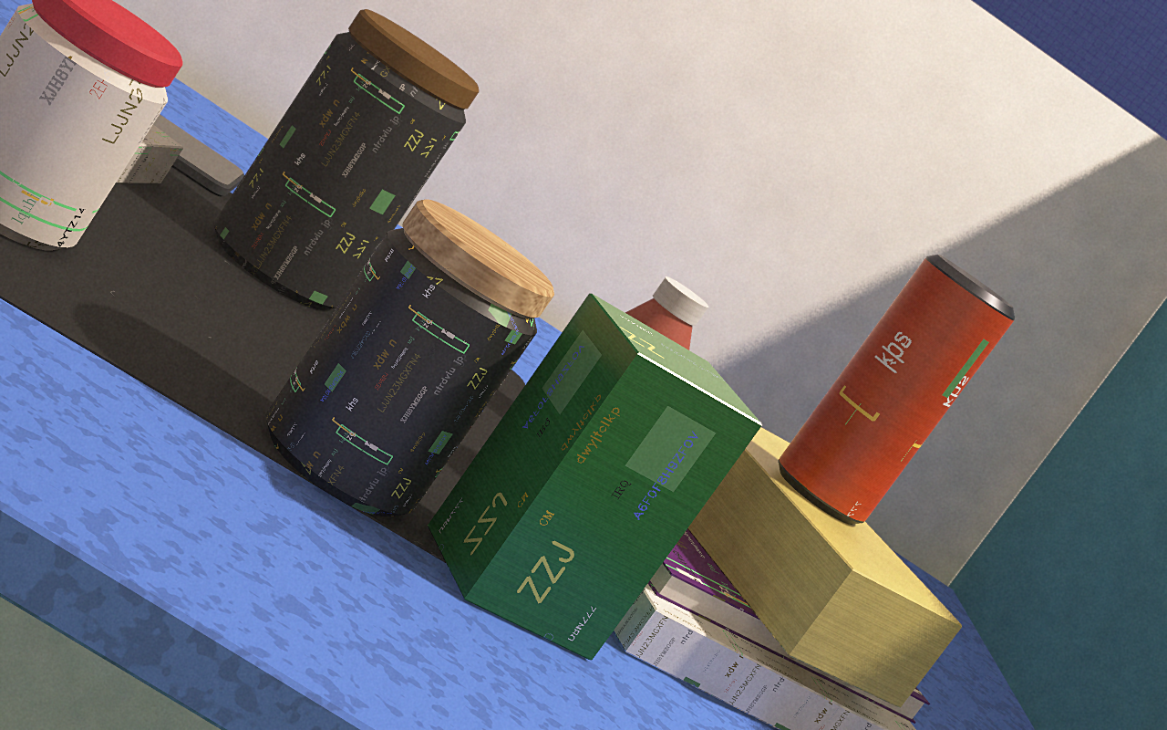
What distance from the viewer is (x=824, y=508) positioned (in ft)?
3.492

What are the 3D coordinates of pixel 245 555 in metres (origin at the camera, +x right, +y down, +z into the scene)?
(-0.126, 0.071, 0.808)

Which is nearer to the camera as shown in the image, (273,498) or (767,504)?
(273,498)

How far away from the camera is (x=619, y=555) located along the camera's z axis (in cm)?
92.7

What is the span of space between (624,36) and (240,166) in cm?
31.6

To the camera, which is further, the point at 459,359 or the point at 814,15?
the point at 814,15

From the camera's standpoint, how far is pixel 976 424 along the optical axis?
1.634 metres

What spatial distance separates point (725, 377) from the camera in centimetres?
161.7

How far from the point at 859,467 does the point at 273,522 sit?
32.7 centimetres

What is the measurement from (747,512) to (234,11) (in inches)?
26.08

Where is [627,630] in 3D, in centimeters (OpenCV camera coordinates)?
(2.0, 12.2, 99.4)

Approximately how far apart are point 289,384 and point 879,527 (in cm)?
80.4

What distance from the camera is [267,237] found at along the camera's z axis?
1.159 m

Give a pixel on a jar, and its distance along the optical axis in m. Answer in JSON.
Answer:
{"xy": [345, 161], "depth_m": 1.148}

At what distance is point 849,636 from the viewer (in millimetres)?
1007

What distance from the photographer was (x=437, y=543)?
95.5 cm

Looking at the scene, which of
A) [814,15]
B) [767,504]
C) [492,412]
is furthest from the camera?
[814,15]

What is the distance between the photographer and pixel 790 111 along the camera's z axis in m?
1.570
